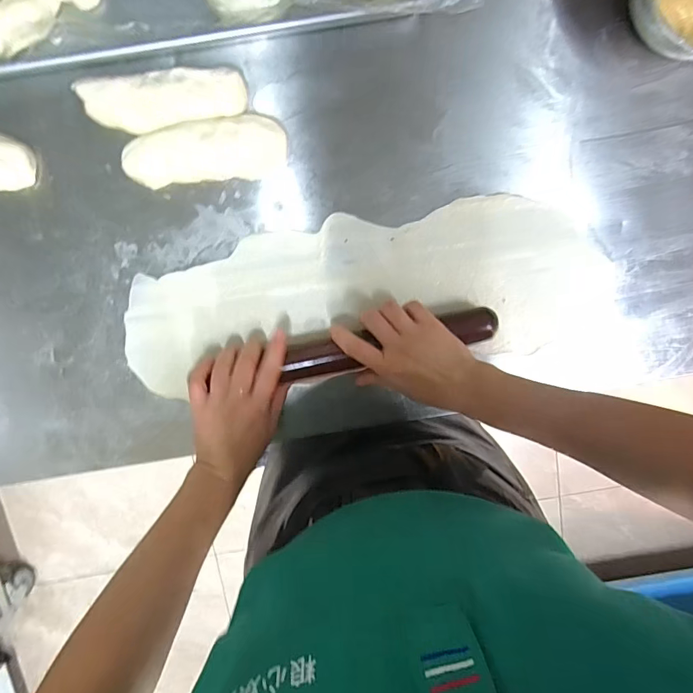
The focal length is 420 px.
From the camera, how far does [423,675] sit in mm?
164

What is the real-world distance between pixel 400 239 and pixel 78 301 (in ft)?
1.16

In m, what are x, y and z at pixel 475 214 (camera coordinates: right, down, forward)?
(0.138, -0.142, 0.449)

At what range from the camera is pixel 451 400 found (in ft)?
1.28

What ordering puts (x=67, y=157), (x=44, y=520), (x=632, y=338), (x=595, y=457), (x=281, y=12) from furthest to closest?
(x=44, y=520)
(x=632, y=338)
(x=67, y=157)
(x=281, y=12)
(x=595, y=457)

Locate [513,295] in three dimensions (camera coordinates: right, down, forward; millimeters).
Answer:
(186, -58, 466)

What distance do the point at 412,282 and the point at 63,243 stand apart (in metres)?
0.37

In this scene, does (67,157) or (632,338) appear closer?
(67,157)

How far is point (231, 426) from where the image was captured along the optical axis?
1.345ft

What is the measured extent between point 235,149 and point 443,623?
1.366 feet

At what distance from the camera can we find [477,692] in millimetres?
154

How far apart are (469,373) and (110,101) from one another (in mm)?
428

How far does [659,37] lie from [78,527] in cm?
182.4

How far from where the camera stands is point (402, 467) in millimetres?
408

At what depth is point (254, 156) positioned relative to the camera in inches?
16.48

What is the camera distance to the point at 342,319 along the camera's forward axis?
0.46 m

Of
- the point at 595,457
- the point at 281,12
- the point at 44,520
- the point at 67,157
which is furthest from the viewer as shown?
the point at 44,520

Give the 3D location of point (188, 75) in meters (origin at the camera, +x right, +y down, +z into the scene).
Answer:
(-0.149, -0.257, 0.395)

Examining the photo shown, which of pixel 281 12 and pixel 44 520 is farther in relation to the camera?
pixel 44 520

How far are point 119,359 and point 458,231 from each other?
0.40 metres

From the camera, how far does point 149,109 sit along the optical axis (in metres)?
0.40

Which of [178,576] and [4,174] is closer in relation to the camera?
[178,576]

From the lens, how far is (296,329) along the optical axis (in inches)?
18.14
